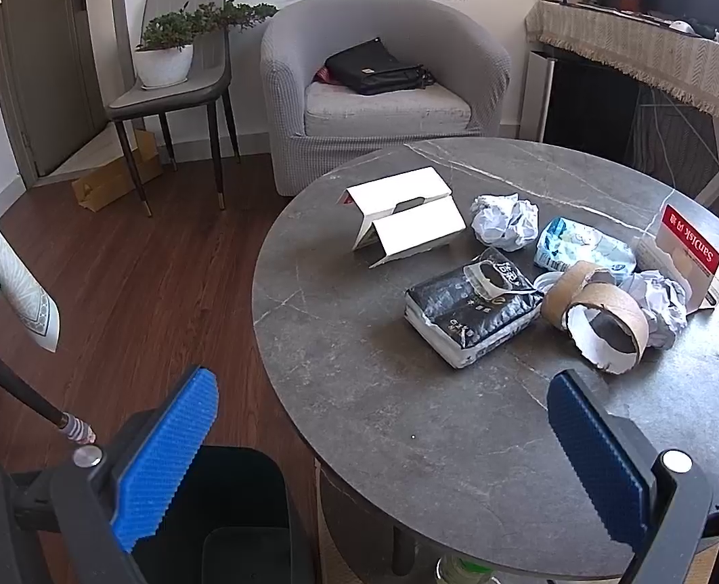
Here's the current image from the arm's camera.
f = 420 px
Prompt: Is the camera closer to the surface at <294, 279> than to the black packet at <474, 306>?
Response: No

Prompt: what is distance of the surface at <437, 11> to the camera
Measure in centimeters.
Response: 119.1

Prompt: Find the distance between the surface at <429, 461> and the camera. Measure in centimeters.
Response: 18.6

Prompt: Looking at this photo, what's the depth of the surface at <435, 118> (centimeters)?
Response: 108.4

Prompt: Check whether the distance from the camera to the surface at <478, 455> is below 34 centimetres.
Response: Yes

Prompt: Please tell me the depth of the surface at <151, 38> as seen from the camera. Measure in centimeters.
Response: 101.6

Prompt: What is the depth value of the surface at <284, 1> (centimeters)?
Response: 131.7

Prompt: Distance from the surface at <284, 1> to the surface at <435, 118> (centimeters)?
Response: 85.6

